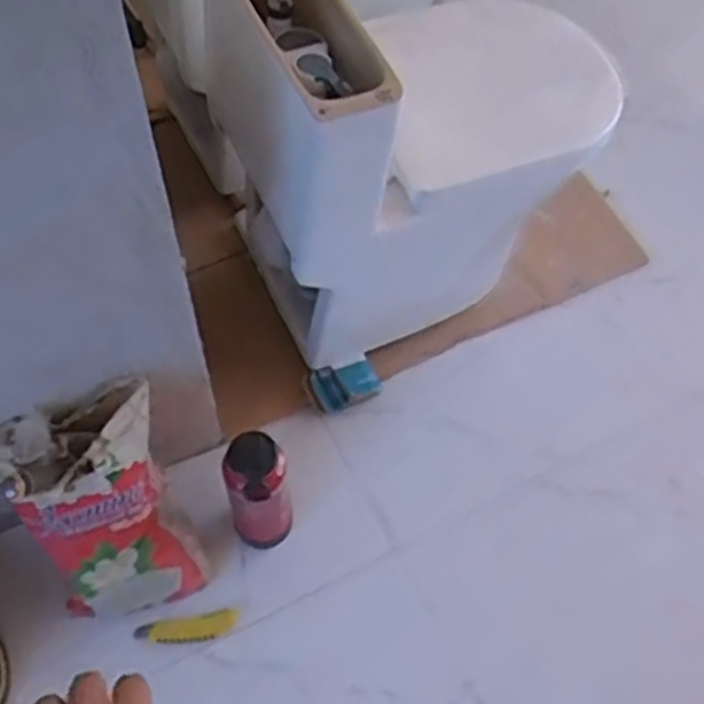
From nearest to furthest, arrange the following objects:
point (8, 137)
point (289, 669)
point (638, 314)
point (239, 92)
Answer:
point (8, 137) < point (239, 92) < point (289, 669) < point (638, 314)

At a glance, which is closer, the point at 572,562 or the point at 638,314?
the point at 572,562

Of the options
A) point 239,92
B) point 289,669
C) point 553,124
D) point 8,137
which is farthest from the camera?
point 553,124

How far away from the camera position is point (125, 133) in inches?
32.73

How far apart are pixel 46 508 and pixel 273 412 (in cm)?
76.1

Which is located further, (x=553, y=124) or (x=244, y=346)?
(x=244, y=346)

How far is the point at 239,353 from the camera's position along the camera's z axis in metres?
1.804

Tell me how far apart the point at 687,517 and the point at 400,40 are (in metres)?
0.973

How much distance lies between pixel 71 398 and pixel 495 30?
91.4cm

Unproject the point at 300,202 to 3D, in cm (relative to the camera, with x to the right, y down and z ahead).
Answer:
(-7.2, -21.1, 123.6)

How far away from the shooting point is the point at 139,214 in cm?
94.0

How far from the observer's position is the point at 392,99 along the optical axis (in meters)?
1.024

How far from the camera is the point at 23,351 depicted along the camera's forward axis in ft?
3.536

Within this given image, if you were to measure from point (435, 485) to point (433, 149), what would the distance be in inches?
24.37

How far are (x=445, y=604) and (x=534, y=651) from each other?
0.522 ft

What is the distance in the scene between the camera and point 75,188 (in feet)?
2.915

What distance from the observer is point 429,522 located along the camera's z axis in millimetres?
1485

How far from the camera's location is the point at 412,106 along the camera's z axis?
1614mm

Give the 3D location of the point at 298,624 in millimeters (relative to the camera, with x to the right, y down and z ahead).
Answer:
(-84, 429, 1388)

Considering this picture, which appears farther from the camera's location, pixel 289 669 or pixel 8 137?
pixel 289 669

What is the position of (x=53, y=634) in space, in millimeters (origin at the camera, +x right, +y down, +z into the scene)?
(-467, 442, 1369)

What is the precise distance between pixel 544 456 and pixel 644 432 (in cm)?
18.8

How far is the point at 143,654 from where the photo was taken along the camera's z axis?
1.367 meters
